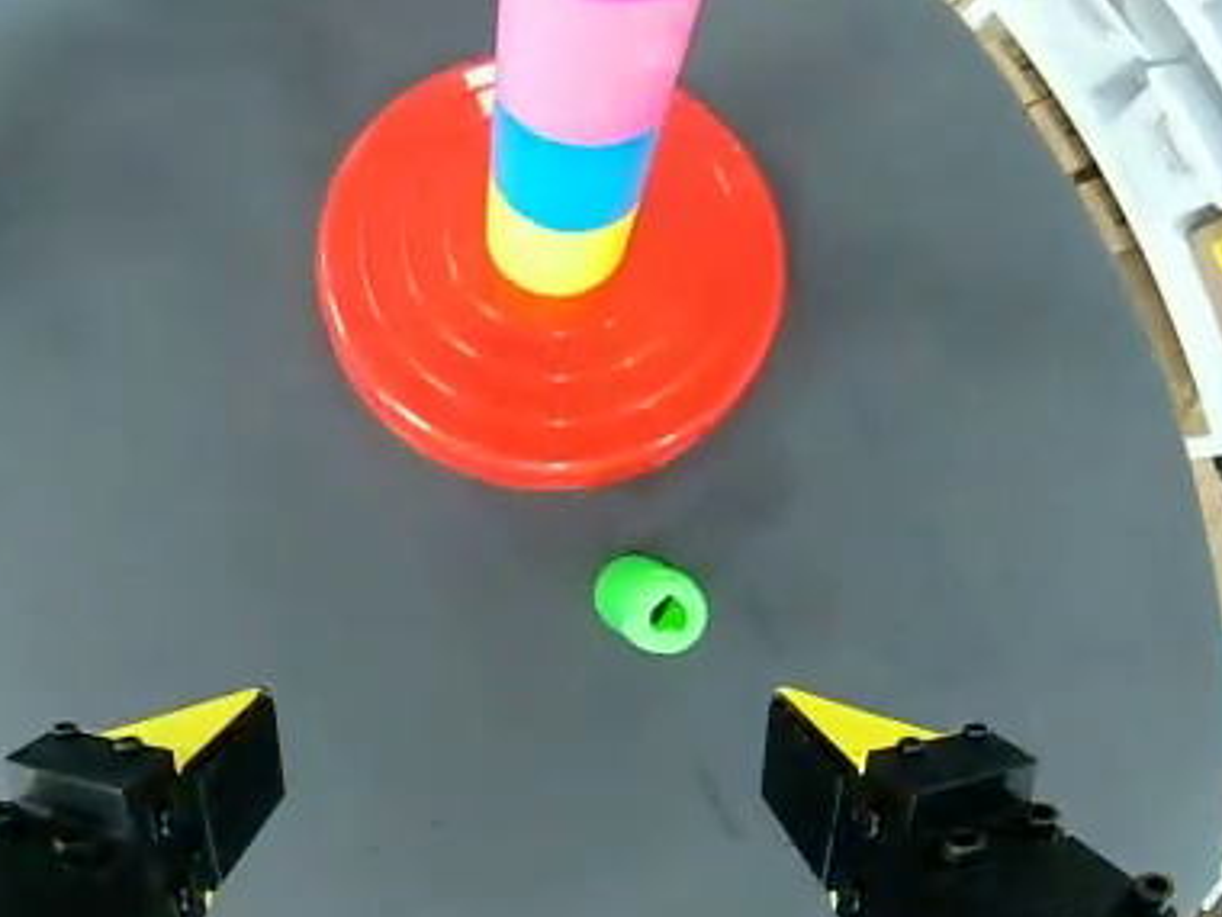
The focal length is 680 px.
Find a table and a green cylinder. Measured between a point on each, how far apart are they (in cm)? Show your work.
Table: at (72, 358), depth ≈ 23.4 cm
Green cylinder: at (654, 600), depth ≈ 18.1 cm
Gap across the image ≈ 24.3 cm
Depth gap = 23.4 − 18.1 = 5.3 cm
Total distance = √(gap across the image² + depth gap²) = √(24.3² + 5.3²) = 24.9 cm
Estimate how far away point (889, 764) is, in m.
0.072
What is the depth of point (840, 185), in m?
0.252
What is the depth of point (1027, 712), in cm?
23.6
